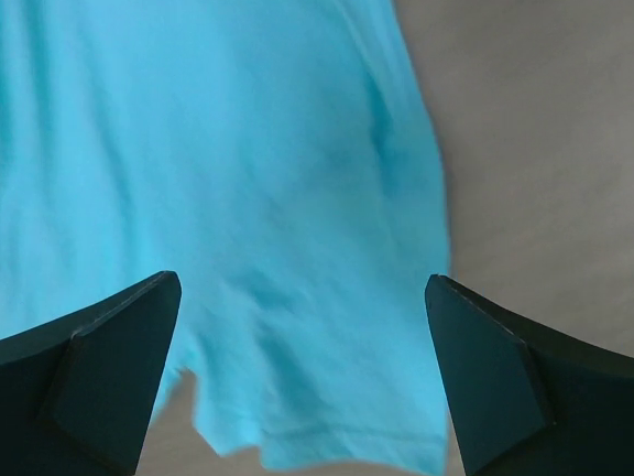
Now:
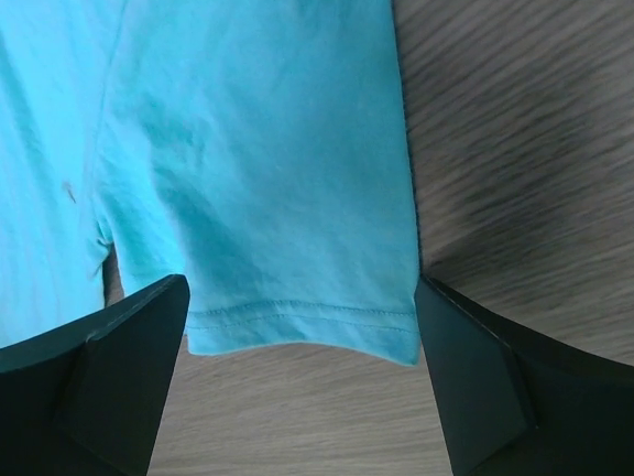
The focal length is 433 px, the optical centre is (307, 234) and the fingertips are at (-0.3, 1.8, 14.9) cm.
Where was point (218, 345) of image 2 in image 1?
[287, 460]
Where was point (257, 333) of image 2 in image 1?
[316, 451]
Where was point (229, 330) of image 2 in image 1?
[297, 447]
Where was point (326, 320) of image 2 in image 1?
[372, 442]
